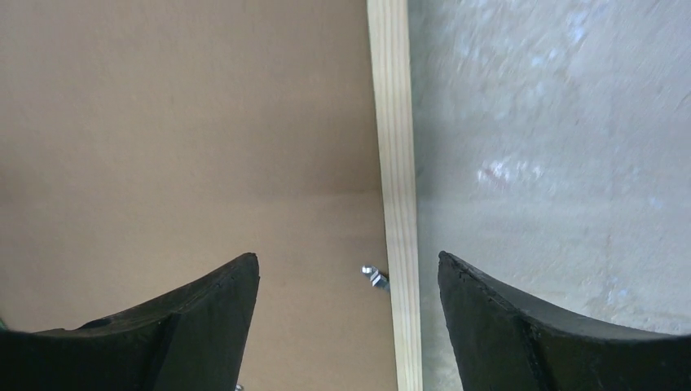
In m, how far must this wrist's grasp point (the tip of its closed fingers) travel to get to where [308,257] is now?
0.068

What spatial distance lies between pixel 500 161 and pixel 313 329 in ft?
0.517

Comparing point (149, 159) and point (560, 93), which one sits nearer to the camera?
point (560, 93)

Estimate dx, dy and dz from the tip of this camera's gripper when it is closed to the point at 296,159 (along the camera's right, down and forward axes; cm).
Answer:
(-2.5, -4.6, 3.8)

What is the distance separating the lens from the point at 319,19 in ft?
0.514

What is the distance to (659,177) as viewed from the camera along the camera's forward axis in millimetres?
157

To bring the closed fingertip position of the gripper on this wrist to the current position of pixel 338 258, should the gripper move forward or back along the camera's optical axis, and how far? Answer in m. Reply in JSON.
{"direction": "forward", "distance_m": 0.060}

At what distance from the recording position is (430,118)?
165mm

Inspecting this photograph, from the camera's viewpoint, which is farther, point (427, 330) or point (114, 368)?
point (427, 330)

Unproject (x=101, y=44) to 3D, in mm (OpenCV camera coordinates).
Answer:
(-126, -78, 179)

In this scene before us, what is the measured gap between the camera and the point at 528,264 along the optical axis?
187 mm

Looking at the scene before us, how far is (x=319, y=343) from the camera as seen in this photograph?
23.9cm

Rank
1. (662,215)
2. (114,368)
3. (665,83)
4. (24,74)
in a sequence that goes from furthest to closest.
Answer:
(24,74), (662,215), (665,83), (114,368)

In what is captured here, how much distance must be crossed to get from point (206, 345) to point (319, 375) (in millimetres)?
183

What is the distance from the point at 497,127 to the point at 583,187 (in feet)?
0.169

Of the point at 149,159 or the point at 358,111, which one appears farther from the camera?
the point at 149,159

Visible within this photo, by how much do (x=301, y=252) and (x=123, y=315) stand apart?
13.2 centimetres

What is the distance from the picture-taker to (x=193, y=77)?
0.584ft

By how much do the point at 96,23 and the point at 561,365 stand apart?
0.756ft

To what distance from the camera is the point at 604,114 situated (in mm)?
151

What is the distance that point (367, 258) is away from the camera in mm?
204

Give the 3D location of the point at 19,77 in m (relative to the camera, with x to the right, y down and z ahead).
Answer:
(-0.182, -0.066, 0.196)

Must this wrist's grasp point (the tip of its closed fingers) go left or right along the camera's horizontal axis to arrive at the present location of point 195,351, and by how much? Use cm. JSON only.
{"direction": "left", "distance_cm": 3.6}

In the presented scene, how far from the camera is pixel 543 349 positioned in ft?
0.218

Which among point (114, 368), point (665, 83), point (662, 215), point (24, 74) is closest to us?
point (114, 368)

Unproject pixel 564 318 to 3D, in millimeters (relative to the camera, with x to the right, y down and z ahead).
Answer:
(47, 27, 76)

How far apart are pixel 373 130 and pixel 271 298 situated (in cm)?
13.0
